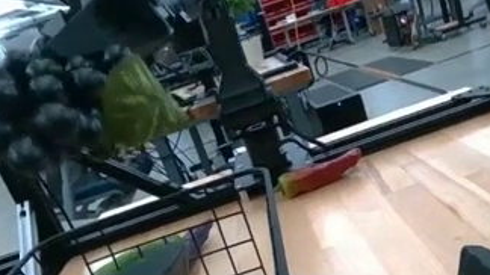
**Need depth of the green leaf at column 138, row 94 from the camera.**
267 millimeters

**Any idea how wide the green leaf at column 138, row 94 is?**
42 millimeters

